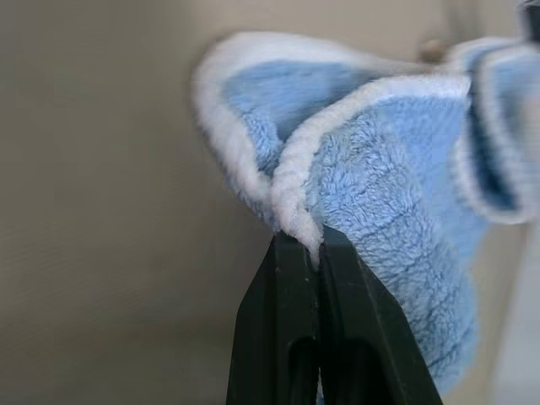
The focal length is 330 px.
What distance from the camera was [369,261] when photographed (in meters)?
0.099

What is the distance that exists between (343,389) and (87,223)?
6.4 centimetres

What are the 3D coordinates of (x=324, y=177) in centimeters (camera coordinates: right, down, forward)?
(1.6, -0.8, 9.6)

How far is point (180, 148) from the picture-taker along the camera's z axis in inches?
3.42

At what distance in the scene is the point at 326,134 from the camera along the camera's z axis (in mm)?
97

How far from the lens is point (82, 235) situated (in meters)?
0.074

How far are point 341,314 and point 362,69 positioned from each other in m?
0.088

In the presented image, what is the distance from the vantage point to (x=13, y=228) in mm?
67

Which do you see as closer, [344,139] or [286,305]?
[286,305]

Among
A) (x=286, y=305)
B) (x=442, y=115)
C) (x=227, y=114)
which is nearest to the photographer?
(x=286, y=305)

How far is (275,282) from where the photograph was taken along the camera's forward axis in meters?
0.068

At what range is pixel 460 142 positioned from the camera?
0.145 m

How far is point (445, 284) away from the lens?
0.346ft

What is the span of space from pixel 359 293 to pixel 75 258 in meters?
0.062

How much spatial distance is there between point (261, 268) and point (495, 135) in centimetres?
13.7

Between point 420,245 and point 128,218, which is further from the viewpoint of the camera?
point 420,245

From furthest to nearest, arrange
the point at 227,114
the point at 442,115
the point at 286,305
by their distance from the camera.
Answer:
1. the point at 442,115
2. the point at 227,114
3. the point at 286,305

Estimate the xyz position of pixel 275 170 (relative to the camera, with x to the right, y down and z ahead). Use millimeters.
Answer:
(1, -9, 86)

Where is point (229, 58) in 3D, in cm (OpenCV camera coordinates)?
(-1.1, -4.0, 9.1)

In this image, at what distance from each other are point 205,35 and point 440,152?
0.099 meters

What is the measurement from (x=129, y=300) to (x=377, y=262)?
0.069 meters

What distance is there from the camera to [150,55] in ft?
0.276

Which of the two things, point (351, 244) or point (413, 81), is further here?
point (413, 81)
